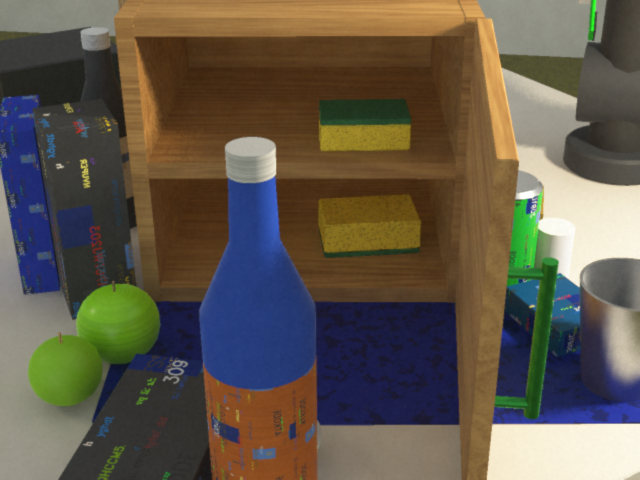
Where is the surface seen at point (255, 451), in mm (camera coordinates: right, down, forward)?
(-43, 140, 628)

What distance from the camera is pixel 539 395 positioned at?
66.7 cm

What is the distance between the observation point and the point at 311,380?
628mm

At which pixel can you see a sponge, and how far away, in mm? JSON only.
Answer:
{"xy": [364, 125], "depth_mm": 910}

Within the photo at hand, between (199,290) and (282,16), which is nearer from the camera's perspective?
(282,16)

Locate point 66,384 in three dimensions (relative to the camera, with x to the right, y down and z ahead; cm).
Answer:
(-21.3, 12.1, 79.5)

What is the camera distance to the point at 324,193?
1161mm

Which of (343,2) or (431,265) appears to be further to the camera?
(431,265)

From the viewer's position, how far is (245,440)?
2.049ft

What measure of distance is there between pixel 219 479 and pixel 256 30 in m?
0.40

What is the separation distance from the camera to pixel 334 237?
39.66 inches

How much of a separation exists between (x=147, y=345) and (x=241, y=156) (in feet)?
1.18

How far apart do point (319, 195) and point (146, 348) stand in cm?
36.6

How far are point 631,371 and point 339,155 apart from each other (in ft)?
1.09

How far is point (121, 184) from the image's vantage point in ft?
2.96

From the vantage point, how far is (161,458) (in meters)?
0.68

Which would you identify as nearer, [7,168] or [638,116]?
[7,168]

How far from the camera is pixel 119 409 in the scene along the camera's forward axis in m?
0.73
